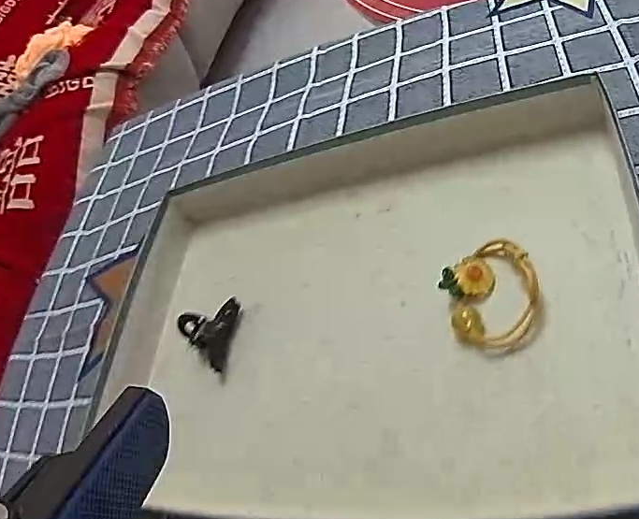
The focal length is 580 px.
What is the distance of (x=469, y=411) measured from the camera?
22.9cm

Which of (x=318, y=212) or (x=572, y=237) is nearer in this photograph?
(x=572, y=237)

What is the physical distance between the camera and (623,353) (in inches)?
8.19

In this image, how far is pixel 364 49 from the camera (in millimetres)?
445

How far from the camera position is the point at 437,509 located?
212 mm

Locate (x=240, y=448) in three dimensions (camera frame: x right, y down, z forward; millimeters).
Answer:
(-41, 95, 278)

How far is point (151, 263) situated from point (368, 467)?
0.20 m

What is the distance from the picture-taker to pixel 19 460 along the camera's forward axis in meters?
0.38

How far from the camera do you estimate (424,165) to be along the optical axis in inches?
12.71

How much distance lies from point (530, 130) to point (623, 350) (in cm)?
13.4

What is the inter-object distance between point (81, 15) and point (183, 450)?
180.4 cm

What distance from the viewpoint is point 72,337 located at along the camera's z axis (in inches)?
16.59

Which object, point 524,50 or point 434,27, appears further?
point 434,27

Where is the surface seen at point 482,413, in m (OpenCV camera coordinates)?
(0.066, 0.065, 0.225)

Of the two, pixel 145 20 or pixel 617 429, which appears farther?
pixel 145 20

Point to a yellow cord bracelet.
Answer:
(495, 293)

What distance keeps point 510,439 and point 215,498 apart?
0.15m

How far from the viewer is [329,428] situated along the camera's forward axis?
0.26 meters
